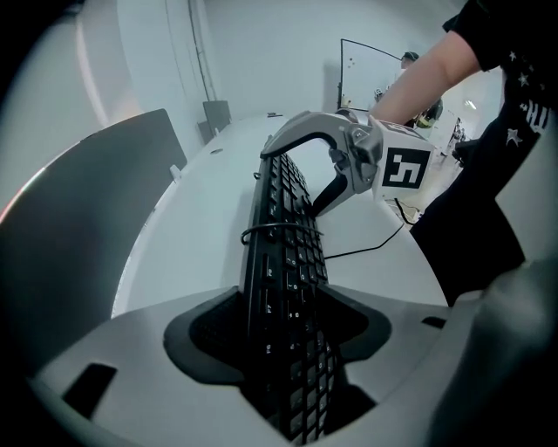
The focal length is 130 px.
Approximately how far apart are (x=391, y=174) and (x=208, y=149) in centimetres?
74.0

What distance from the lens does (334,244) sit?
191mm

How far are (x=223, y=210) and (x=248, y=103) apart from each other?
1.745 meters

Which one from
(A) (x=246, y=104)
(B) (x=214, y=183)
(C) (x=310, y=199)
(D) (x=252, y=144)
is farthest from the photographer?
(A) (x=246, y=104)

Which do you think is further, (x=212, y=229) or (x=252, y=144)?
(x=252, y=144)

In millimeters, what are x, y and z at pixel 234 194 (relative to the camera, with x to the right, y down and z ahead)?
(-101, -67, 295)

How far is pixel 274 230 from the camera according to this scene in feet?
0.383

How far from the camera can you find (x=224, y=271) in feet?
0.579

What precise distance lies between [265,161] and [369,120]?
140 millimetres

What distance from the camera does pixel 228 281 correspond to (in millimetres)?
167

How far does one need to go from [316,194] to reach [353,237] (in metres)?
0.121

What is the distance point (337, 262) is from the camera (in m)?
0.173

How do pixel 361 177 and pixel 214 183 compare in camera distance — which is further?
pixel 214 183

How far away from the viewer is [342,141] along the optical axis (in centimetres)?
13.2

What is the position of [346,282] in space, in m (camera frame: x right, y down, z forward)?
(0.090, 0.079, 0.153)

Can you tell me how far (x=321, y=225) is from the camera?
217 mm

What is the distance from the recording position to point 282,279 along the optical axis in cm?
10.6

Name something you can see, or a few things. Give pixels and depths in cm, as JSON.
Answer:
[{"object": "keyboard", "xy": [284, 261], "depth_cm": 11.2}, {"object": "keys", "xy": [269, 229], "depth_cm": 11.5}]
